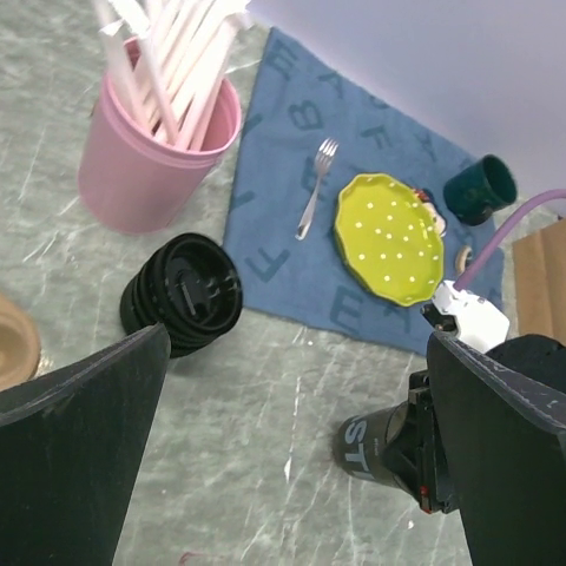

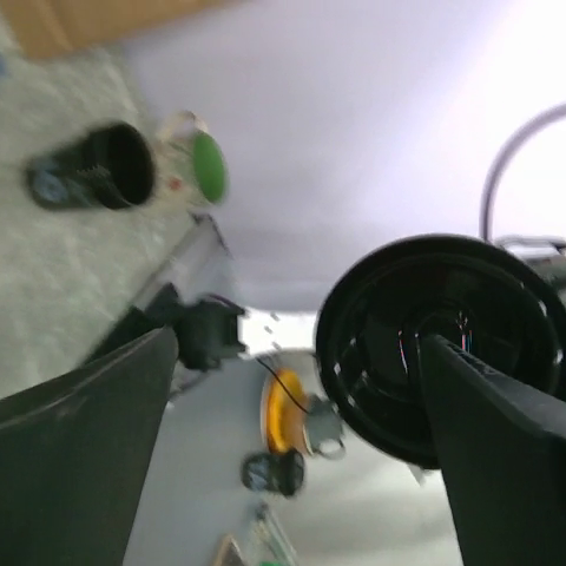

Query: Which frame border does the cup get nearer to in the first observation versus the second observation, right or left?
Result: Right.
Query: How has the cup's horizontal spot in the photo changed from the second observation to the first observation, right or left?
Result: Right.
